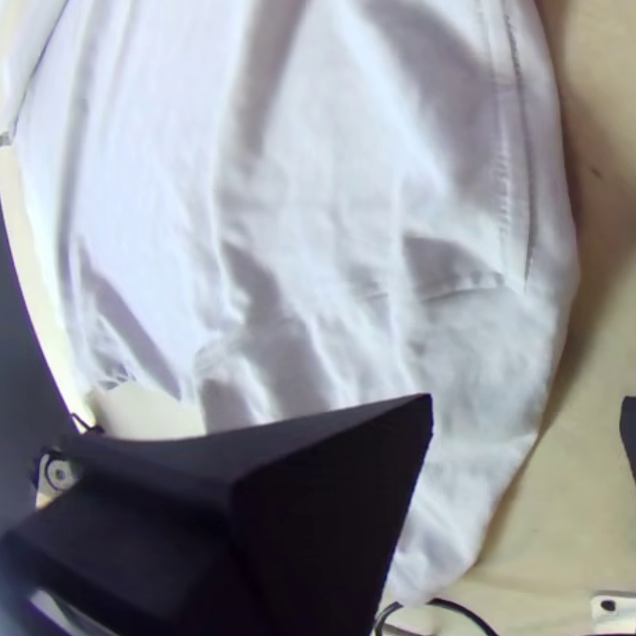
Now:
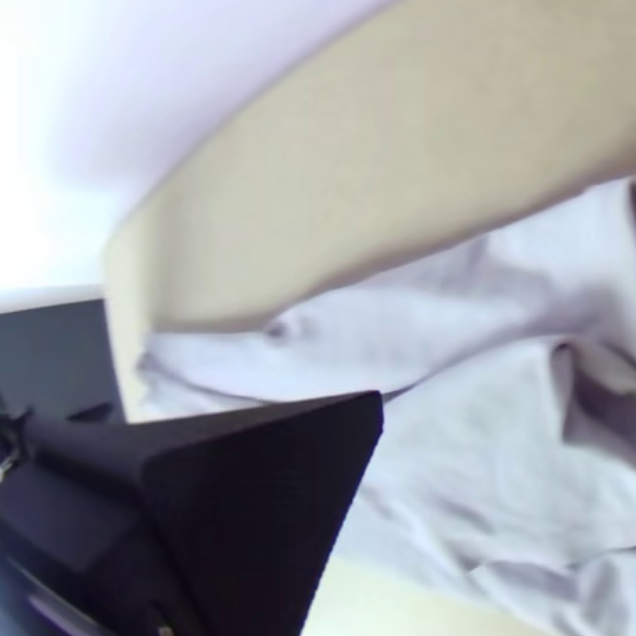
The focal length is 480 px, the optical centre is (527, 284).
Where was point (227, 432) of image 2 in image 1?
on the gripper
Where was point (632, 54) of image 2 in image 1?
out of view
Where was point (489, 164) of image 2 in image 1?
out of view
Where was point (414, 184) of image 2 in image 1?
out of view
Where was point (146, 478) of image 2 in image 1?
on the gripper
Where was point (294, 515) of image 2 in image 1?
on the gripper
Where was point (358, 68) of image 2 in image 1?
out of view
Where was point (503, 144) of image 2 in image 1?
out of view
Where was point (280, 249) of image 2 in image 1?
out of view
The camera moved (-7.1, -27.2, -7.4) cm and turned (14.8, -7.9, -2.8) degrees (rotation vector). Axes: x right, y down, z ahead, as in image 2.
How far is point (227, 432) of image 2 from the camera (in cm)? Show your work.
Same point in image 1: it moves with the camera, so can't triangulate
Depth ≈ 5.4 cm
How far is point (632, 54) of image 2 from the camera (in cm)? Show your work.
Same point in image 1: out of view, so can't triangulate
Depth ≈ 18.0 cm
